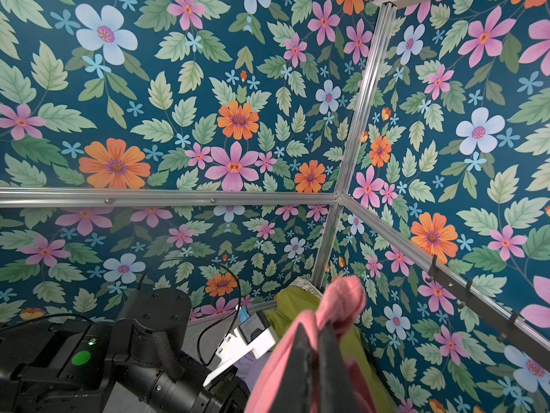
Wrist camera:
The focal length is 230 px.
- The point at (193, 138) and the point at (222, 357): which is further from the camera?
1) the point at (222, 357)
2) the point at (193, 138)
- 2)
- Is the point at (445, 322) farther from the camera than the point at (546, 340), or is it the other way around?
1) the point at (445, 322)
2) the point at (546, 340)
- 1)
- I need to know which of the point at (487, 331) and the point at (51, 283) is farther from the camera.
1) the point at (487, 331)
2) the point at (51, 283)
- 2)
- Tell me the distance between the camera and the point at (508, 204).
1) 18.7cm
2) 146.8cm
3) 37.2cm
4) 73.9cm
- 3)
